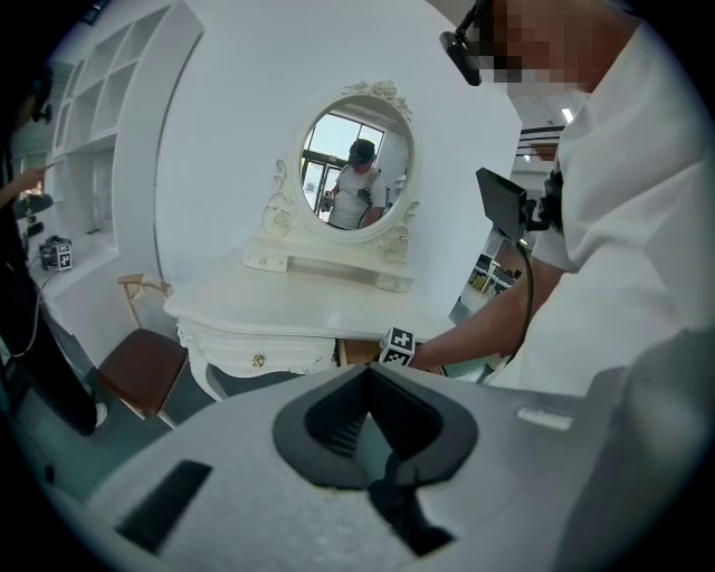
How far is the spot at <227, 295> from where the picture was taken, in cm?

Approx. 42.6 cm.

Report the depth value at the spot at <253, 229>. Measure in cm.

Approx. 64.8 cm.

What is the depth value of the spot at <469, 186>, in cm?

Approx. 75.6 cm.

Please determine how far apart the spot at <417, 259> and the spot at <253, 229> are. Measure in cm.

Approx. 82.1 cm.

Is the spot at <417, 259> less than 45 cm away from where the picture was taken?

No.

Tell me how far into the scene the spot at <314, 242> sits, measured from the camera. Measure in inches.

Approx. 28.2 in.

